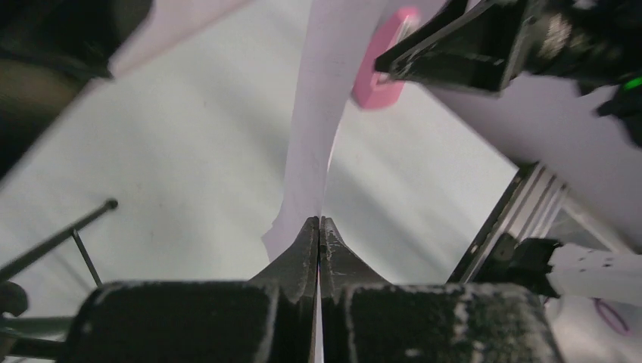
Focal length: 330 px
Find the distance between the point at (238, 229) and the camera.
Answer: about 0.546 m
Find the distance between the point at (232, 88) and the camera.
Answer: about 0.641 m
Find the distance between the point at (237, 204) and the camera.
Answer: about 0.560 m
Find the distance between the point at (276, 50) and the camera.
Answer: about 0.696 m
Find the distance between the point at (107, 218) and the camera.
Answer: about 0.509 m
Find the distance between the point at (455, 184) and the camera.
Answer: about 0.668 m
